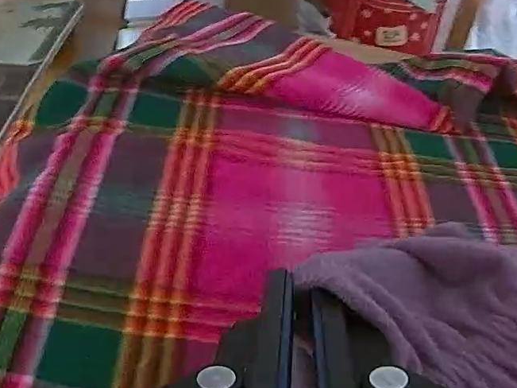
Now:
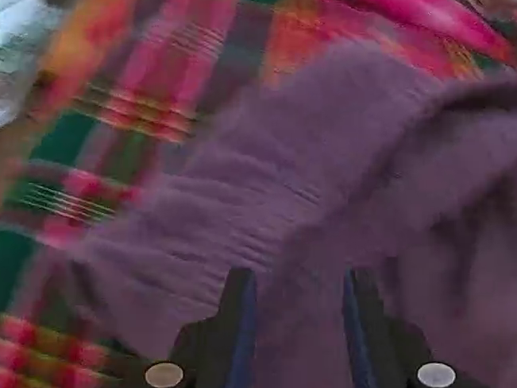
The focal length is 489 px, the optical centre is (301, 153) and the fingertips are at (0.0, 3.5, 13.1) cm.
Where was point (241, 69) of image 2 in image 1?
[119, 220]
